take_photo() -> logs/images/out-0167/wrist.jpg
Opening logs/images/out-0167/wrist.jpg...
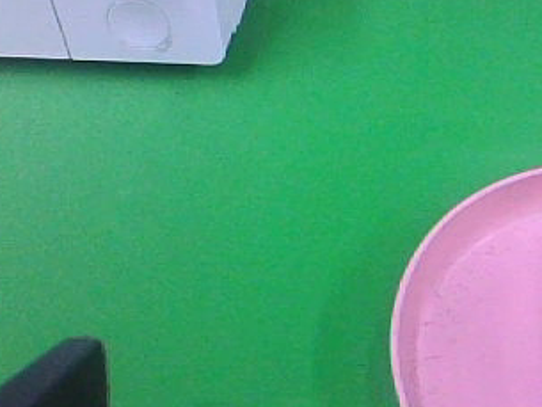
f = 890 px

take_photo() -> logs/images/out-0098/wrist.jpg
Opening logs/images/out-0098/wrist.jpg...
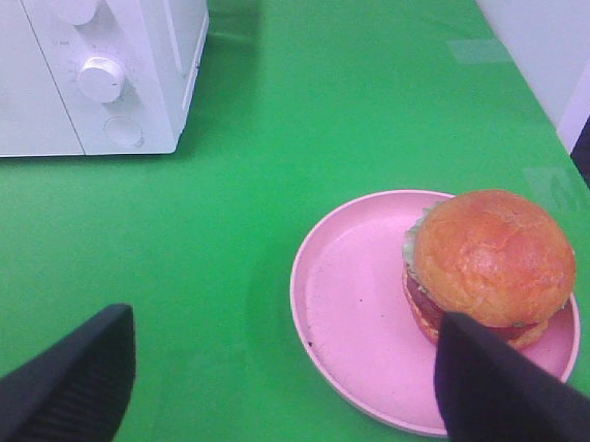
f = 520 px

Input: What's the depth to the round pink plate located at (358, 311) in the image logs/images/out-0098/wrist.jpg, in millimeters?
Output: The camera is 396 millimetres from the round pink plate located at (358, 311) in the image logs/images/out-0098/wrist.jpg.
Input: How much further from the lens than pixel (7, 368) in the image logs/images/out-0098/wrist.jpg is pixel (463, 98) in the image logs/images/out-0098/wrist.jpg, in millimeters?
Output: It's 196 millimetres farther away.
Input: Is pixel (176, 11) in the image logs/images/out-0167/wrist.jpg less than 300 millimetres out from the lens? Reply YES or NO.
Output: NO
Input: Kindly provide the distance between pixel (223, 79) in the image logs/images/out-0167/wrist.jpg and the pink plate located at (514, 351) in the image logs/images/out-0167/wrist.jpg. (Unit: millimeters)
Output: 247 millimetres
